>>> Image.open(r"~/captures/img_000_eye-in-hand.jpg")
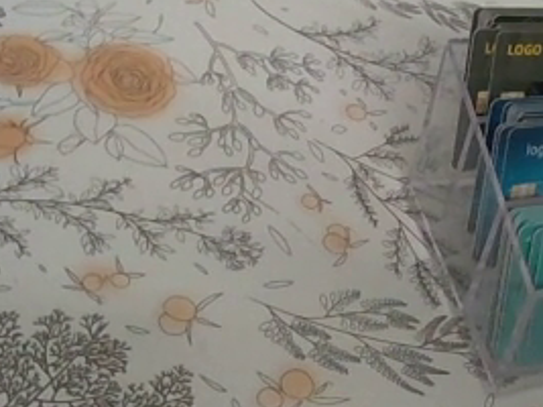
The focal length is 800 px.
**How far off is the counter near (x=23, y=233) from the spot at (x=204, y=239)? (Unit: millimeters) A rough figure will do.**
About 62 millimeters

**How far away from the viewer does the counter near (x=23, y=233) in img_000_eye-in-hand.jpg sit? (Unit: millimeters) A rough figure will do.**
About 285 millimeters

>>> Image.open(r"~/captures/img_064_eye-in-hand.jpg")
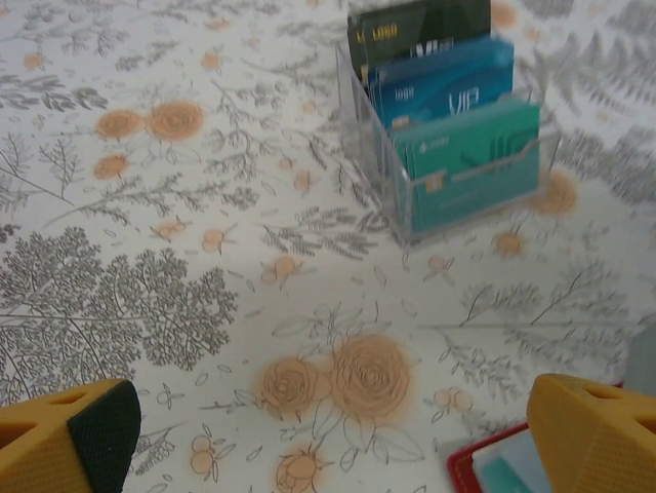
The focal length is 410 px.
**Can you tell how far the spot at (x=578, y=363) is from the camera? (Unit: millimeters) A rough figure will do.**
About 215 millimeters

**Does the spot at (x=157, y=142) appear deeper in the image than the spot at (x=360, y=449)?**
Yes

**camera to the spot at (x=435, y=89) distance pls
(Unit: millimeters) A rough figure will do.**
About 231 millimeters

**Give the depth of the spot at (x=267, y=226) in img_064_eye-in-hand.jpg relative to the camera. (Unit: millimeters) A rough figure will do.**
About 250 millimeters

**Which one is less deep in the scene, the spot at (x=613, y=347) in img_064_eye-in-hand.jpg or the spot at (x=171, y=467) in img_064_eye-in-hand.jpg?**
The spot at (x=171, y=467) in img_064_eye-in-hand.jpg

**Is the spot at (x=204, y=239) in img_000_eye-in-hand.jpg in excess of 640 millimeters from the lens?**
No

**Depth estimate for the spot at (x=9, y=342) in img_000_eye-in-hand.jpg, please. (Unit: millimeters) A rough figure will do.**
About 263 millimeters

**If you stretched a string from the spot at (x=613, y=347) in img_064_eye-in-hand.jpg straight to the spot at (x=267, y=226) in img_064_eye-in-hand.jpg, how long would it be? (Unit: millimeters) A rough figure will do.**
About 207 millimeters

